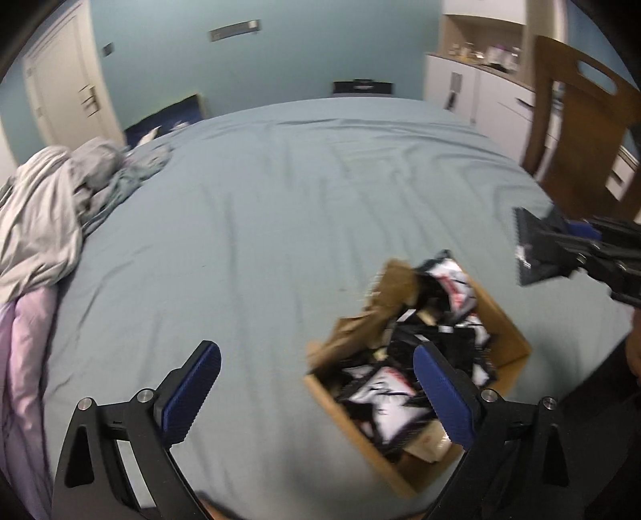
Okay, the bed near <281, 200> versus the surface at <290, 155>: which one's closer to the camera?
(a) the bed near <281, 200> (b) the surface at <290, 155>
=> (a)
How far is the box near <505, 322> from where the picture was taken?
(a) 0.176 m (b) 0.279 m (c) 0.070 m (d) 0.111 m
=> (a)
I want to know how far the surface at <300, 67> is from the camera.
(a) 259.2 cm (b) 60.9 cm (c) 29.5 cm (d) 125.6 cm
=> (d)
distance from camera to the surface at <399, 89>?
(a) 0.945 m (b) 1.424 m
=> (b)
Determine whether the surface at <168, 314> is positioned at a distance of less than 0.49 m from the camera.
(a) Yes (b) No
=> (a)
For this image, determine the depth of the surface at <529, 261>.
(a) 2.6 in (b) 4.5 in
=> (b)
